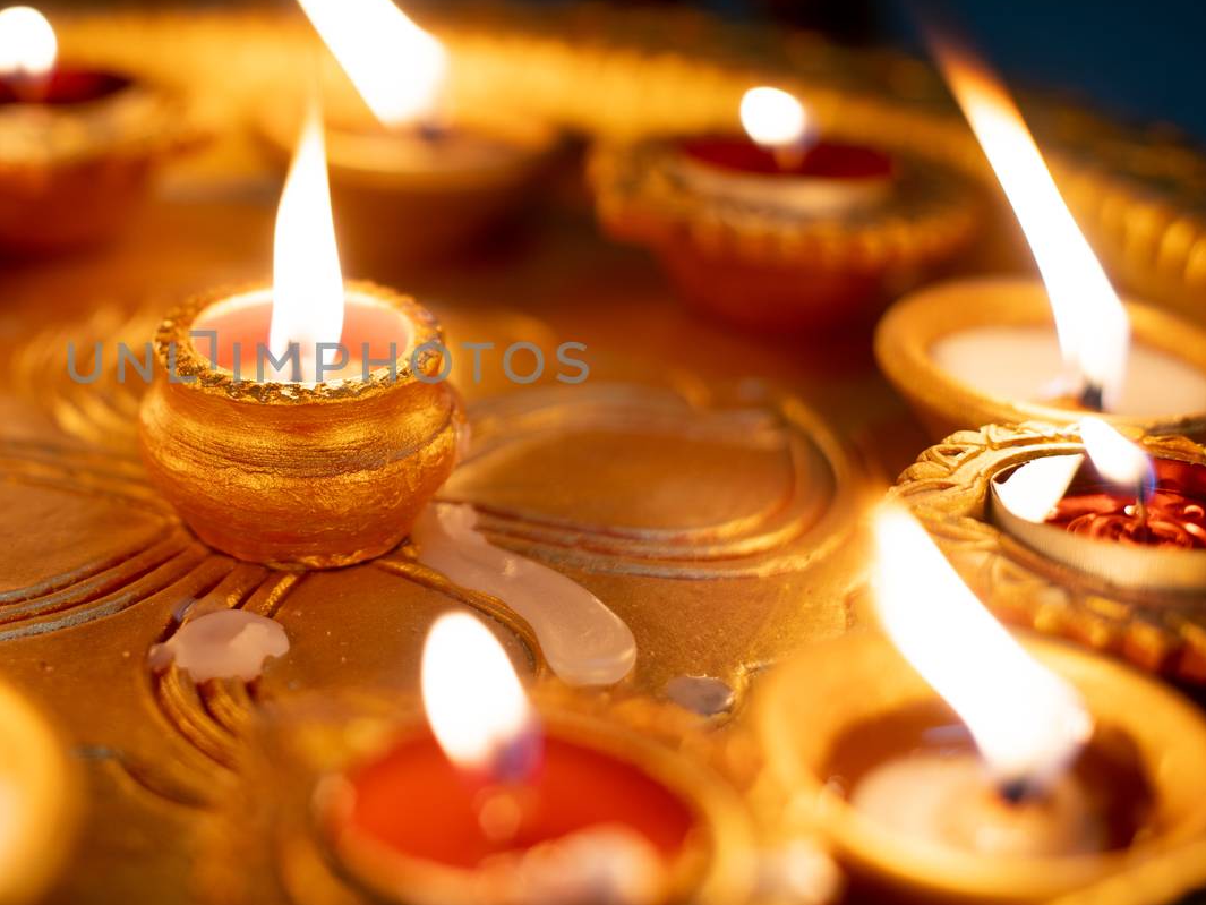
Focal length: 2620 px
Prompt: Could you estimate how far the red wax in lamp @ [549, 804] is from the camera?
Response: That's 30.4 cm.

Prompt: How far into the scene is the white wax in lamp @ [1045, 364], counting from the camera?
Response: The white wax in lamp @ [1045, 364] sits about 42.2 cm away.

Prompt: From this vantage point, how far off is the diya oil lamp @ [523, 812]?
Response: About 30.2 cm from the camera.

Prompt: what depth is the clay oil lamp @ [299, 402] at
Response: 36.7 cm.

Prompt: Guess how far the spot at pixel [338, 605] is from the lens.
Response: 38.1 cm from the camera.

